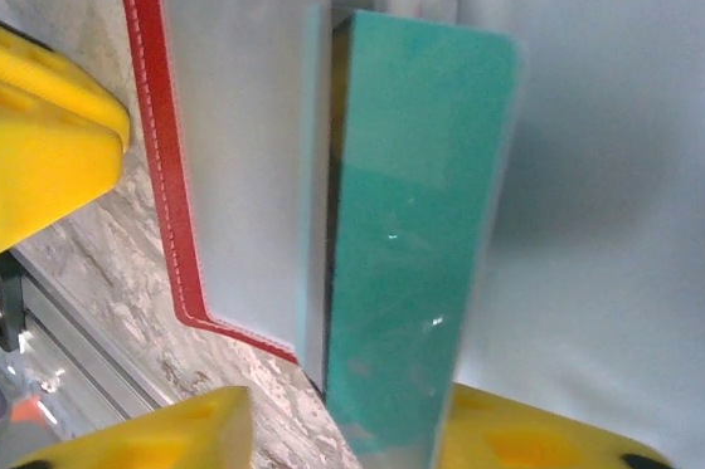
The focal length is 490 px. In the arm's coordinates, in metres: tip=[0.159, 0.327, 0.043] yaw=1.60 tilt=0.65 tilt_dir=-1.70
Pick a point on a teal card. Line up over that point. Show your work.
Teal card: at (416, 231)
Going straight down, the gripper lands at: (408, 334)
Error right in the image: about 0.017 m
Error up in the image: about 0.040 m
Image right, in the arm's axes = (cos(yaw), sin(yaw)) = (cos(1.60), sin(1.60)) = (-0.029, 1.000)
Image up, in the arm's axes = (-sin(yaw), cos(yaw)) = (-1.000, -0.029)
Move = error right * image right + error up * image up = 0.017 * (-0.029, 1.000) + 0.040 * (-1.000, -0.029) = (-0.040, 0.016) m
New position = tip + move = (0.159, 0.327) + (-0.040, 0.016) = (0.119, 0.343) m
Distance to move = sqrt((-0.040)^2 + 0.016^2) = 0.043 m
Lined up to begin with (within 0.02 m)? 0.043 >= 0.02, so no
